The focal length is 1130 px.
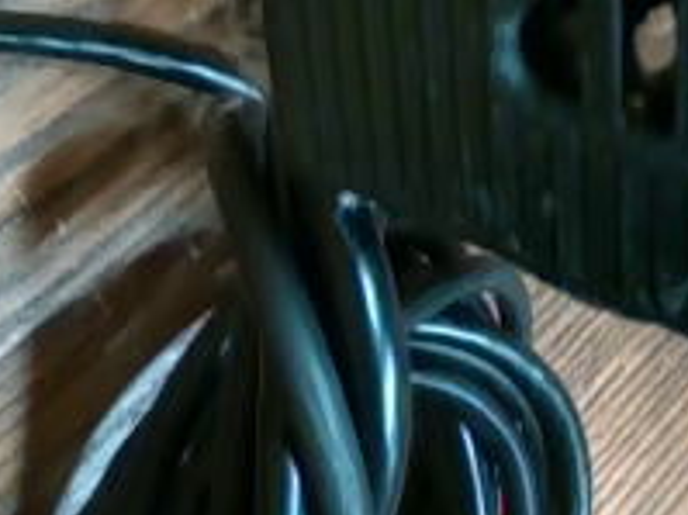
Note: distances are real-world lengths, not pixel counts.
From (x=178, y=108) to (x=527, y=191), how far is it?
7.1cm

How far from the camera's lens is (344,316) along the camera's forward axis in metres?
0.10

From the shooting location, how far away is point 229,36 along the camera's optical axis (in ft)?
0.44

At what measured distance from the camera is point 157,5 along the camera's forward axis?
0.13m

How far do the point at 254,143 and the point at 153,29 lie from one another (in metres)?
0.03

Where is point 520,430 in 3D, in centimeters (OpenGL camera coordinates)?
(2.1, -2.0, -13.2)

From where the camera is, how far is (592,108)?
64mm

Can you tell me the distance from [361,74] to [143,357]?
69 mm

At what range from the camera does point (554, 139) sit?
0.07 meters

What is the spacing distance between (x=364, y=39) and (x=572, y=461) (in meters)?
0.08

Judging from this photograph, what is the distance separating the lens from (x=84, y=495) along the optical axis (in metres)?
0.13

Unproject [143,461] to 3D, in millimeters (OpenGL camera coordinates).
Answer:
(-22, -23, -123)

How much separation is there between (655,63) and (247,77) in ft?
0.25

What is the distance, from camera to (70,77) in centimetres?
12.3

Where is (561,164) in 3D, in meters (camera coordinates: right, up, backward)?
(0.012, 0.005, -0.066)

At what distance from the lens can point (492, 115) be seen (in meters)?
0.07

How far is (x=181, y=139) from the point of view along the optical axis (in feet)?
0.43
